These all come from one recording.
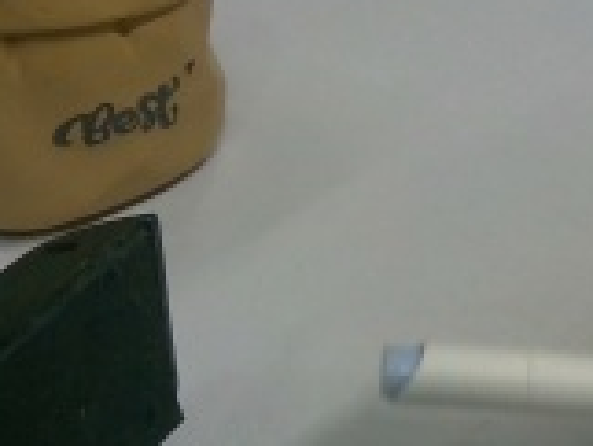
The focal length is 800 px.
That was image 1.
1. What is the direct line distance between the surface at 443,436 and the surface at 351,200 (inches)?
roughly 3.3 in
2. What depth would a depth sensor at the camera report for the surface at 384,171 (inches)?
roughly 9.9 in
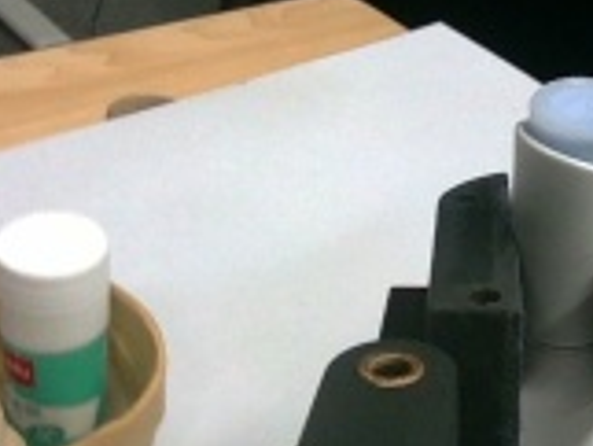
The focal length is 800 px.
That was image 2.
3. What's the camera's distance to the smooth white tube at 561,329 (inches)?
roughly 3.4 in
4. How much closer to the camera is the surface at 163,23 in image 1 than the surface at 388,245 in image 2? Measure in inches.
7.5 in
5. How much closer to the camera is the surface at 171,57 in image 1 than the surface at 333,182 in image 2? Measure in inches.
8.4 in
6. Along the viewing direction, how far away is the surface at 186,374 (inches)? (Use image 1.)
roughly 7.8 in
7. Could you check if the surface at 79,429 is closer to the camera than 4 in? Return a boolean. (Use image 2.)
false
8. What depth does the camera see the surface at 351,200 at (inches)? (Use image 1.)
roughly 9.6 in
